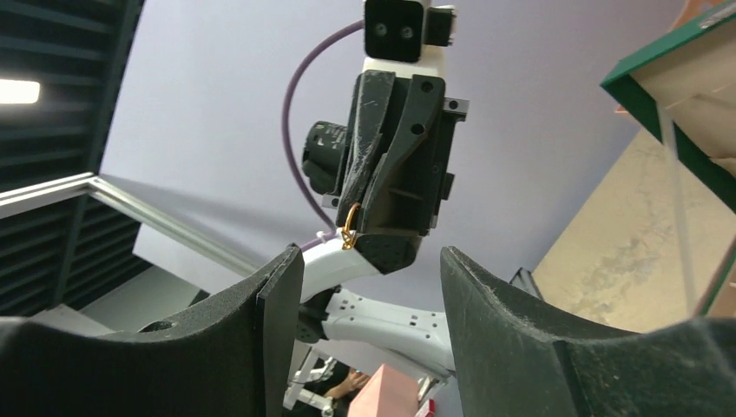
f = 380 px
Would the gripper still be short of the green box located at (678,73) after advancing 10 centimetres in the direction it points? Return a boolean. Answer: true
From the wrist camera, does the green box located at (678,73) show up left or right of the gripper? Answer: Going by the photo, right.
